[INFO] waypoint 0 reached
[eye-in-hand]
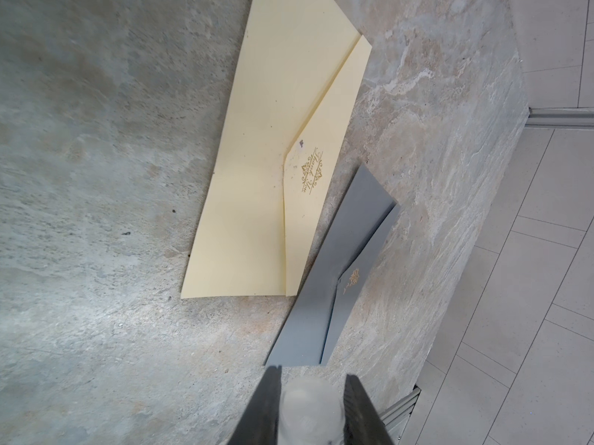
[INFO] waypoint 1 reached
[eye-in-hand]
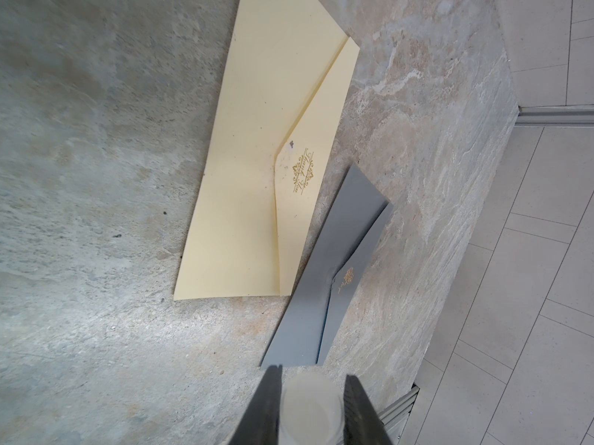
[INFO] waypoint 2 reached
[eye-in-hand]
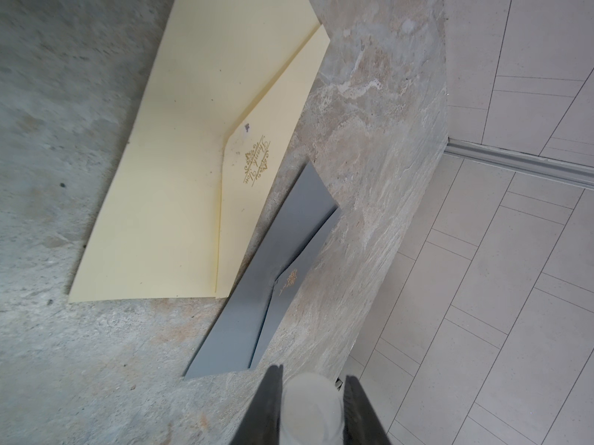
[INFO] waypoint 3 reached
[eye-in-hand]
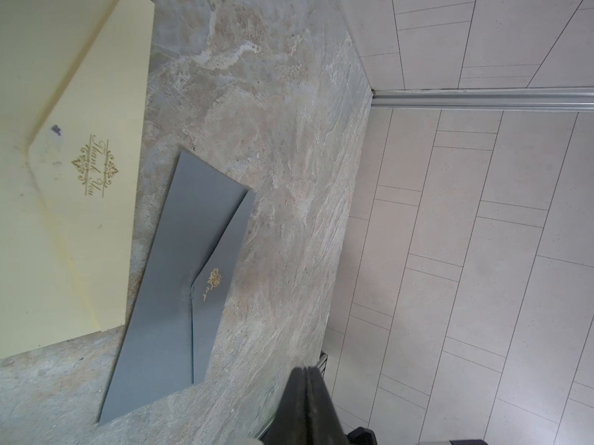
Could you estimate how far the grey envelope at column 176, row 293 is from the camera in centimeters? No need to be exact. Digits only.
24
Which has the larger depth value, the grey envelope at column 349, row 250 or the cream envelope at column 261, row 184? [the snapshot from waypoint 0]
grey envelope
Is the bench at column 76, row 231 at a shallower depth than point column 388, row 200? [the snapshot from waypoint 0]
yes
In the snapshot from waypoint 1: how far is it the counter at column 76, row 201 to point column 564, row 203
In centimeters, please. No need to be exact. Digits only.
83
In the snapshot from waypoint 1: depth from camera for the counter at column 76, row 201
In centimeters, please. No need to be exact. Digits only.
13
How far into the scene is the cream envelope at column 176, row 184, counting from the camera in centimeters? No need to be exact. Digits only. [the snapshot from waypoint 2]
16
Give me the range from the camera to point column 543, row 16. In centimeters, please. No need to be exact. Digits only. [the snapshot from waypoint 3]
39
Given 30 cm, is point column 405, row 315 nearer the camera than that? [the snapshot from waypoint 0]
no
